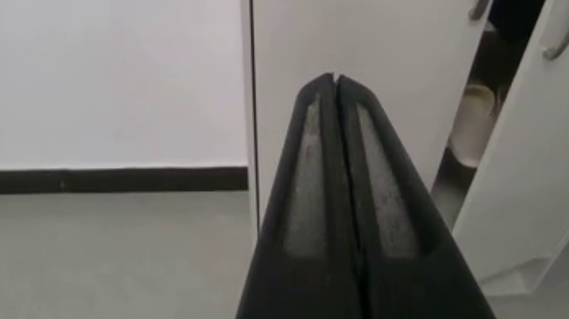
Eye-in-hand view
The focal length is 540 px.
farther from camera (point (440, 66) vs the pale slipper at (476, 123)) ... pale slipper at (476, 123)
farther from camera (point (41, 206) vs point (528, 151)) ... point (41, 206)
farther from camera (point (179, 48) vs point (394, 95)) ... point (179, 48)
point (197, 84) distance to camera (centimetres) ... 107.8
